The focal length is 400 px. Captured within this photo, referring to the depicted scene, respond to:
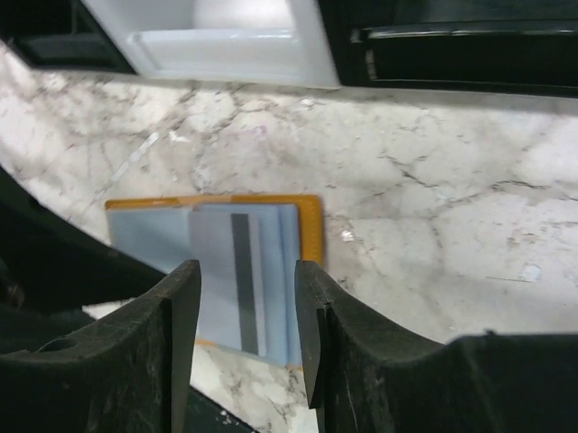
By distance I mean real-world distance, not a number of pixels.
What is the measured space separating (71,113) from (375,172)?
0.829ft

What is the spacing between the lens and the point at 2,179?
175 millimetres

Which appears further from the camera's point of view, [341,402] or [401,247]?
[401,247]

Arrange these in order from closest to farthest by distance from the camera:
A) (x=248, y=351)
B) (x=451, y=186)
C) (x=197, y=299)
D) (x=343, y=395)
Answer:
(x=343, y=395), (x=197, y=299), (x=451, y=186), (x=248, y=351)

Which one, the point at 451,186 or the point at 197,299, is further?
the point at 451,186

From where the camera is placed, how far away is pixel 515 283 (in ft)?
0.58

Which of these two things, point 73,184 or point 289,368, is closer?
point 289,368

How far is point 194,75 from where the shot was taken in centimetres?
21.2

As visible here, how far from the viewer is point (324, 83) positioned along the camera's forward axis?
0.17 metres

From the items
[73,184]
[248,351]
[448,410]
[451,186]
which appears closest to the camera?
[448,410]

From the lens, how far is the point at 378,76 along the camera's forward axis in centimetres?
15.9

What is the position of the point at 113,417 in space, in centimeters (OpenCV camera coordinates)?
(-2.7, 3.1, 6.0)

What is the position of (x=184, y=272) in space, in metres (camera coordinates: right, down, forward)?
(-0.034, 0.018, 0.125)

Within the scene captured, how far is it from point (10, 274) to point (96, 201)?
12.5cm

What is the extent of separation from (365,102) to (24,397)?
18.4 centimetres

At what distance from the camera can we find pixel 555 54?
0.13 meters

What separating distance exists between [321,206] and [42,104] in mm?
273

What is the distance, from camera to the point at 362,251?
20.8 cm

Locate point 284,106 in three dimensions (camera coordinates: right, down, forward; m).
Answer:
(-0.003, -0.060, 0.217)

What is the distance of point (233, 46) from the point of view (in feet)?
0.59

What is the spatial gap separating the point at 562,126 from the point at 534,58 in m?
0.04

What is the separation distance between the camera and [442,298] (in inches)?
7.56

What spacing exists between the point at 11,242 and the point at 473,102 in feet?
0.72
